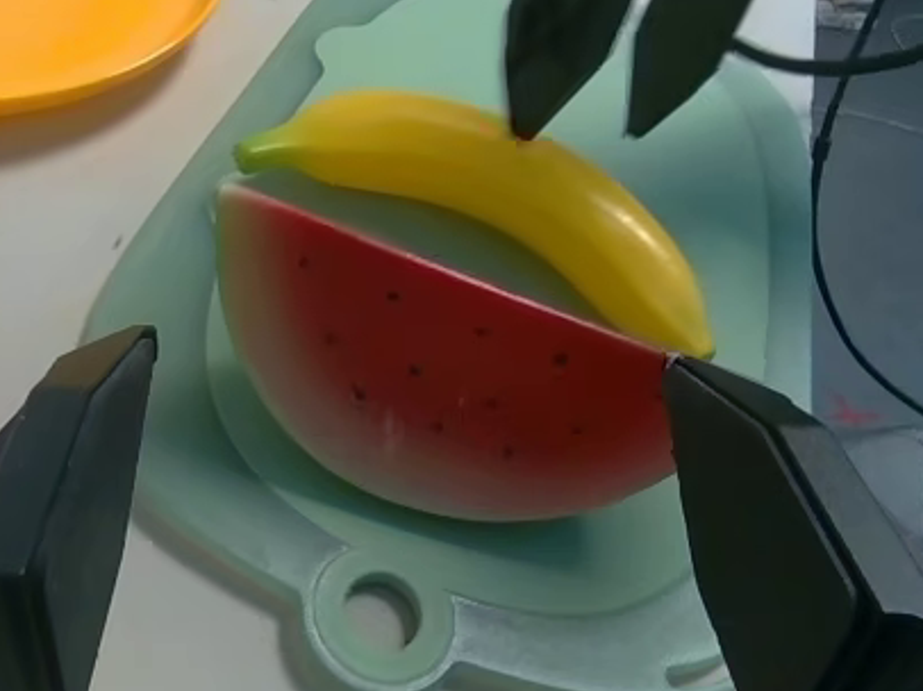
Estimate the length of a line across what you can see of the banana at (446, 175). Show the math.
Actual size ≈ 14.0 cm
Edge pixels: (300, 113), (696, 281)
Size in pixels = sqrt((696 - 300)^2 + (281 - 113)^2) = 430 px
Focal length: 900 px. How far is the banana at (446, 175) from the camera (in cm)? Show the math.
Depth = focal length * actual size / size in pixels = 900 * 14.0 / 430 = 29.3 cm
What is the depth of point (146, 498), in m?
0.226
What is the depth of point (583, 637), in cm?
22.0
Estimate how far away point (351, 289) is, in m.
0.202
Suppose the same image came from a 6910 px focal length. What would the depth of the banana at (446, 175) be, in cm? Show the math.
Depth = focal length * actual size / size in pixels = 6910 * 14.0 / 430 = 225.0 cm
